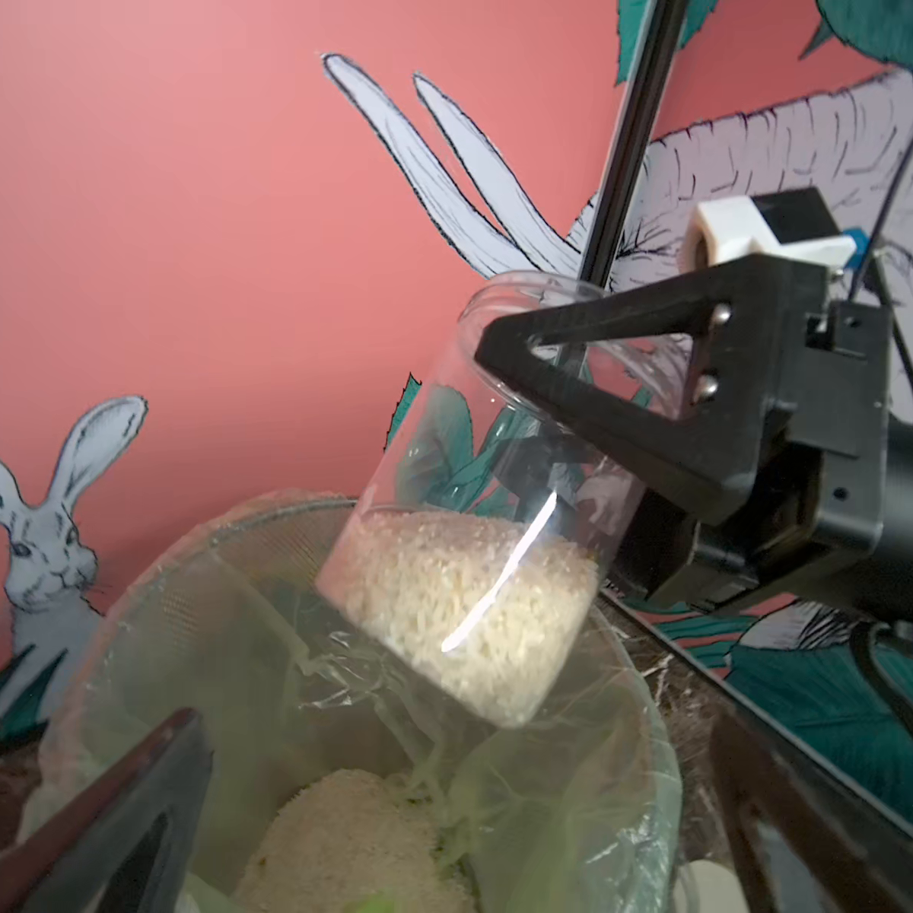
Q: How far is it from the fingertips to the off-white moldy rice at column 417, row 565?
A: 2.0 in
